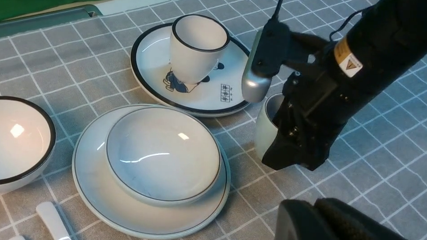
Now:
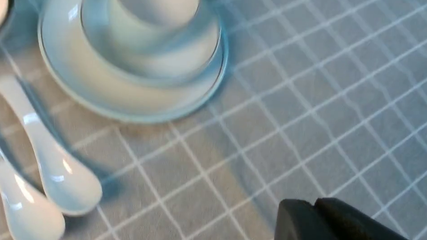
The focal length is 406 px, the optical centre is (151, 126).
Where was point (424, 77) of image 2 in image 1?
[414, 195]
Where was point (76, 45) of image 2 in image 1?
[103, 173]
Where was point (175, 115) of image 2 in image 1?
[187, 233]
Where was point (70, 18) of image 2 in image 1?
[98, 149]
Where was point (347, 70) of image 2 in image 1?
[341, 190]
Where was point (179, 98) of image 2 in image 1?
[190, 217]
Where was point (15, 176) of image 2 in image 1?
out of view
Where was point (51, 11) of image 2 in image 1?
[84, 146]
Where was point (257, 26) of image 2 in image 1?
[256, 152]
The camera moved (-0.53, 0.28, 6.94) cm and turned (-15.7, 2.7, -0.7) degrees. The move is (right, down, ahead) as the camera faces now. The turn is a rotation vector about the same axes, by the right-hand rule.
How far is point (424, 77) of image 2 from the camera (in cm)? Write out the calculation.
In image 1: (414, 195)
Lens distortion: small
Corrected for the turn = (414, 195) rotated by (15.7, -2.7, 0.7) degrees = (385, 86)
Parallax in x = 385 - 424 = -39 px
Pixels from centre = 385 - 151 = 234 px
Depth = (focal length * move right - pixels from centre * move ahead) / parallax = (406 * (-0.53) - 234 * 6.94) / (-39) = (-215.18 - 1623.96) / (-39) = -1839.14 / (-39) = 47.2 cm
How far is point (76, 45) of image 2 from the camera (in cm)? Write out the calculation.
In image 1: (103, 173)
Lens distortion: small
Corrected for the turn = (103, 173) rotated by (15.7, -2.7, 0.7) degrees = (83, 60)
Parallax in y = 60 - 45 = 15 px
Pixels from centre = 60 - 126 = -66 px
Depth = (focal length * move down - pixels from centre * move ahead) / parallax = (406 * 0.28 - (-66) * 6.94) / 15 = (113.68 - (-458.04)) / 15 = 571.72 / 15 = 38.1 cm
